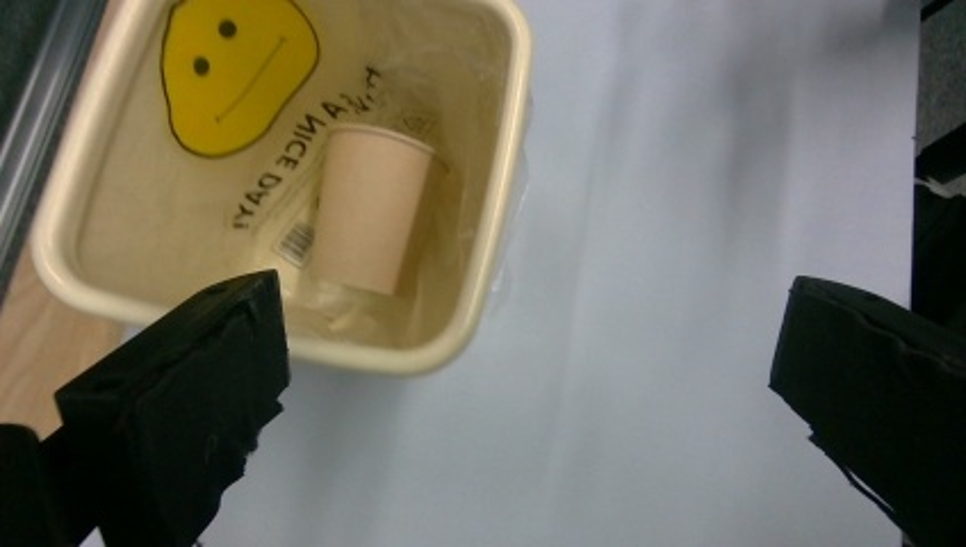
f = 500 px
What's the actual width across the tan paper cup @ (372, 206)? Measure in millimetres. 52mm
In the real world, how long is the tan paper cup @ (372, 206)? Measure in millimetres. 82mm
